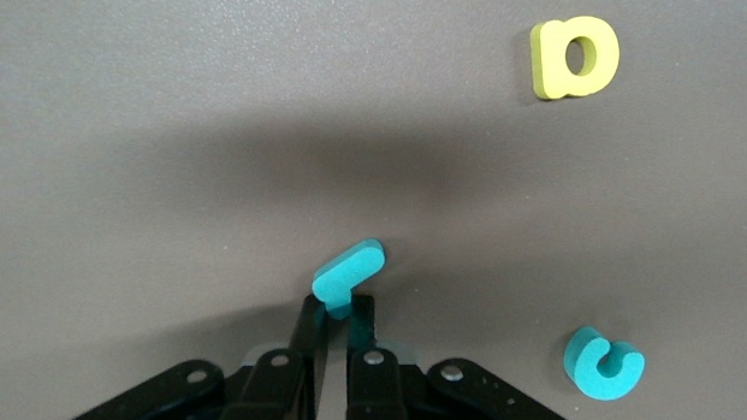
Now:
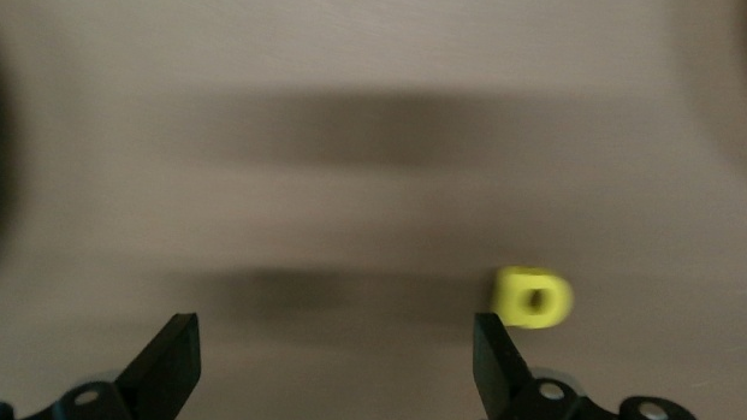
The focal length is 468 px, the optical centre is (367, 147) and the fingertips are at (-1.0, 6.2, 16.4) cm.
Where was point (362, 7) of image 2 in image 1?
out of view
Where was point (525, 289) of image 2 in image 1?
[565, 40]
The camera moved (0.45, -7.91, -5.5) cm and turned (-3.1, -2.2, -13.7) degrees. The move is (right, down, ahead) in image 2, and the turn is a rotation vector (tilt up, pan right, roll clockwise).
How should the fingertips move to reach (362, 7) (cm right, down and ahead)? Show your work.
In image 1: out of view, so can't triangulate
Depth ~ 17.5 cm
Right of the camera = (x - centre x) * depth / focal length = (362 - 367) * 17.5 / 468 = -0.2 cm
Down from the camera = (y - centre y) * depth / focal length = (7 - 147) * 17.5 / 468 = -5.2 cm
Offset = (right, down, depth) - fingertips = (-0.2, -5.2, 17.5) - (-1.0, 6.2, 16.4) = (0.8, -11.4, 1.1) cm
Would the fingertips close on that exact spot? no
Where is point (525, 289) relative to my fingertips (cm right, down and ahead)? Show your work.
In image 1: (565, 40)
Lens distortion: small
Corrected for the turn = (565, 40) rotated by (3.1, 2.2, 13.7) degrees = (612, 65)
Parallax in y = 65 - 289 = -224 px
Pixels from centre = 65 - 147 = -82 px
Depth = (focal length * move down - pixels from centre * move ahead) / parallax = (468 * (-7.91) - (-82) * (-5.5)) / (-224) = (-3701.88 - 451) / (-224) = -4152.88 / (-224) = 18.5 cm
Right of the camera = (x - centre x) * depth / focal length = (525 - 367) * 18.5 / 468 = 6.2 cm
Down from the camera = (y - centre y) * depth / focal length = (289 - 147) * 18.5 / 468 = 5.6 cm
Offset = (right, down, depth) - fingertips = (6.2, 5.6, 18.5) - (-1.0, 6.2, 16.4) = (7.2, -0.6, 2.1) cm
Would the fingertips close on that exact spot? no
